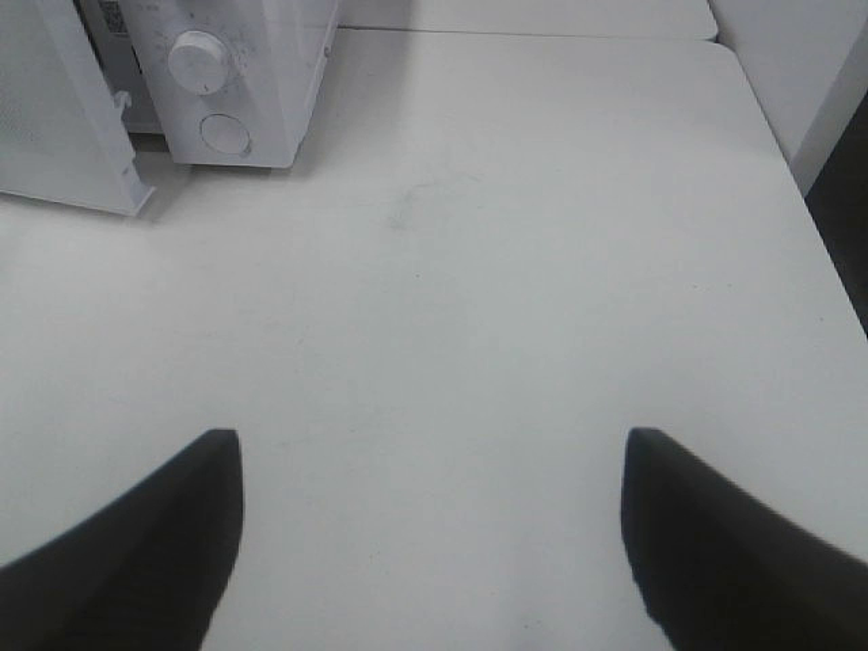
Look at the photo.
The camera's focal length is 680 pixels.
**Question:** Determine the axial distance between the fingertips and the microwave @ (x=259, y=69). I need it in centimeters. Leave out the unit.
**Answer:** 38.4

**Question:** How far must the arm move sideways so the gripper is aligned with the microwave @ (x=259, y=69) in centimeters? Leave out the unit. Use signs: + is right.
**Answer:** -10.9

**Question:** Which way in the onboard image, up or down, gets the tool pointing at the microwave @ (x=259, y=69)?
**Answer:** up

